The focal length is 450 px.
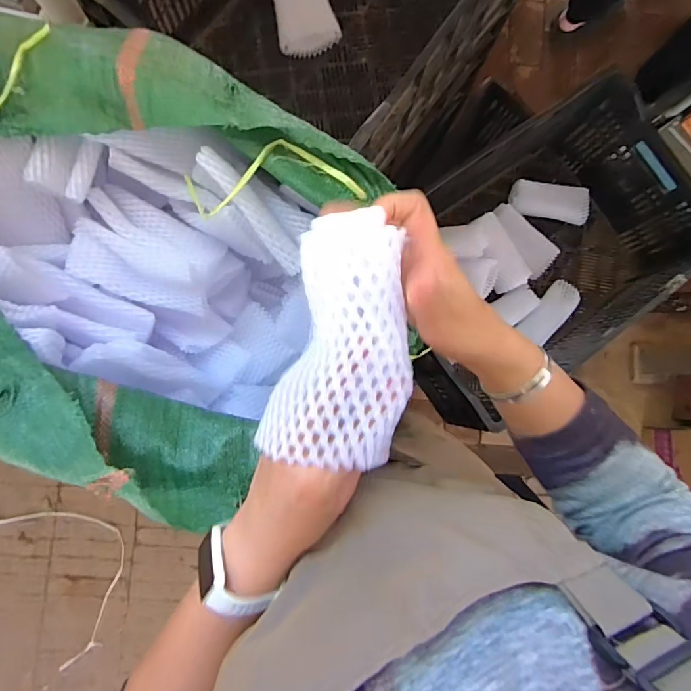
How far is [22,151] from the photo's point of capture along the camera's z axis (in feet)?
1.479

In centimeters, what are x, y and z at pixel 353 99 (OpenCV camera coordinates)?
(1.4, -40.9, 74.4)

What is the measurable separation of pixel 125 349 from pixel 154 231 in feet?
0.473

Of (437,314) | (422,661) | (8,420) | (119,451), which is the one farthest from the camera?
(119,451)

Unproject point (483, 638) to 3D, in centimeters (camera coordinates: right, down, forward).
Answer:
(6.4, 13.6, 20.8)

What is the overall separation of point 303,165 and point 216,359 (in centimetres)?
26.4

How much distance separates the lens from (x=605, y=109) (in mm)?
859

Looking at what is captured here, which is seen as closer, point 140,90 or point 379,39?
point 140,90

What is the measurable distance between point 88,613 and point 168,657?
128.8 cm

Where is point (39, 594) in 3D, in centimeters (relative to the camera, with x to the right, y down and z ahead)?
(-85.0, 69.3, 124.2)

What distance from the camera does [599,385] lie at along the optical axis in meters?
1.448

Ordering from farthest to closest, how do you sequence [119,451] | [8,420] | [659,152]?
[659,152], [119,451], [8,420]

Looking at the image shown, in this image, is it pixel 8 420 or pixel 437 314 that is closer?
pixel 437 314

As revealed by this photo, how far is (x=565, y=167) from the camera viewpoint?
1013 mm

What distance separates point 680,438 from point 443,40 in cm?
129.2

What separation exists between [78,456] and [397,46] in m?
0.773

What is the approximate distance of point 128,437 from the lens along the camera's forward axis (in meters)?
0.422

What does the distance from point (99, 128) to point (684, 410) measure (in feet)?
5.674

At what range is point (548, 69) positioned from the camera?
5.294 feet

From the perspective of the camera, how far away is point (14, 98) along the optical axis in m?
0.433

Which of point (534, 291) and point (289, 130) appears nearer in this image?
point (289, 130)

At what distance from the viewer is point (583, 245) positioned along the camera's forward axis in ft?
3.483

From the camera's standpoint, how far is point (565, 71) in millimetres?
1582
